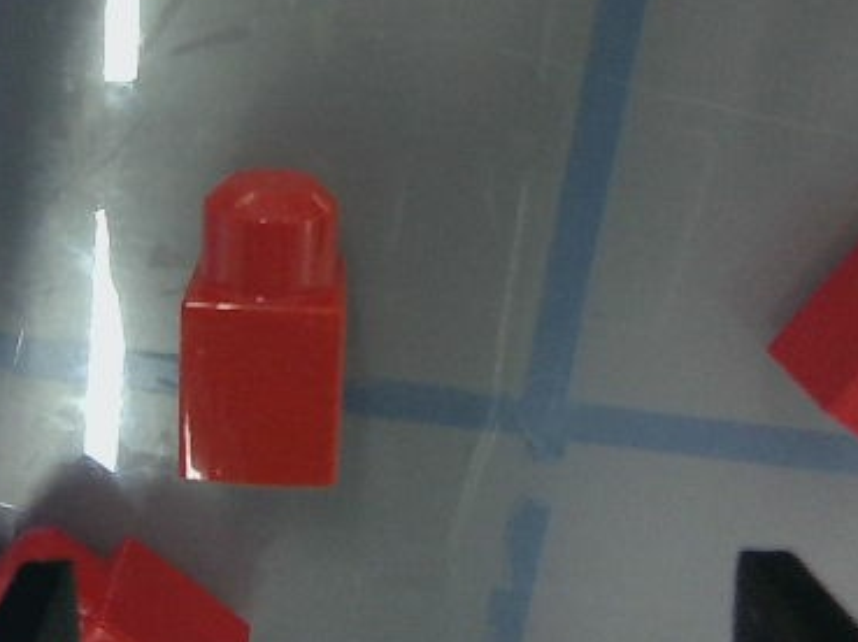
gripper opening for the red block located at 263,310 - 30 millimeters.
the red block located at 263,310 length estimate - 61 millimeters.
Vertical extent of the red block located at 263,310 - 39 millimeters.
